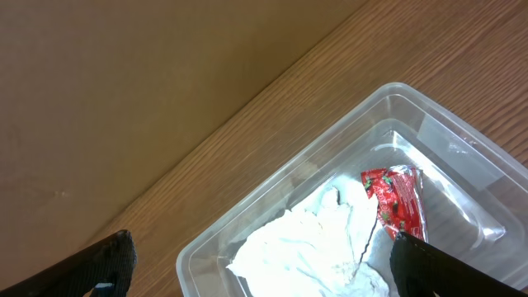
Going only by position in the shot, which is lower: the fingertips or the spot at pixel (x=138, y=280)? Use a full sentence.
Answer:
In the shot, the spot at pixel (x=138, y=280) appears lower than the fingertips.
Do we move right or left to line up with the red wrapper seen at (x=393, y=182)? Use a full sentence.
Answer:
For alignment with the red wrapper seen at (x=393, y=182), the direction of travel is right.
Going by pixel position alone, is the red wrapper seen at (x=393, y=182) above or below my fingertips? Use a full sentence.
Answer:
The red wrapper seen at (x=393, y=182) appears above the fingertips in the picture.
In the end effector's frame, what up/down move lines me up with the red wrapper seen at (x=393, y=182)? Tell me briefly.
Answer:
Shift 0.095 m down.
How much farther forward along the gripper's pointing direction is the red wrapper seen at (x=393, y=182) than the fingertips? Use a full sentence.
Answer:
Only counting the approach direction, the red wrapper seen at (x=393, y=182) is forward of the fingertip plane by 0.194 m.
